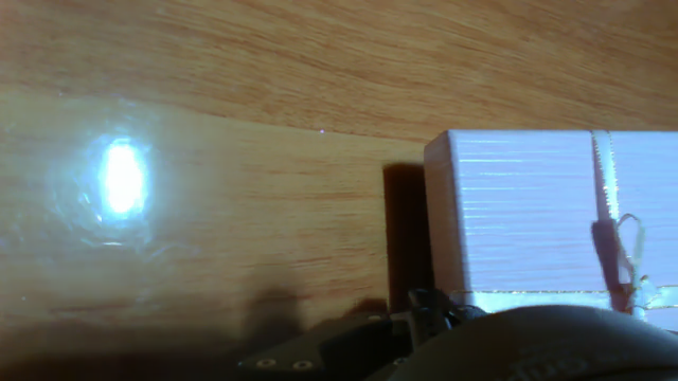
> Hey, which is nearer the camera, point column 228, row 183 or point column 87, row 250?
point column 87, row 250
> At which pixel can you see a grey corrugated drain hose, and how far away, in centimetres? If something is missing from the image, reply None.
None
> Give an estimate of the distance between point column 155, row 167 and the casing located at column 530, row 212. No need to be exact. If something is missing from the image, reply None.
14 cm
> I'd like the distance from the camera to point column 630, row 156. No need to be exact.
19 cm
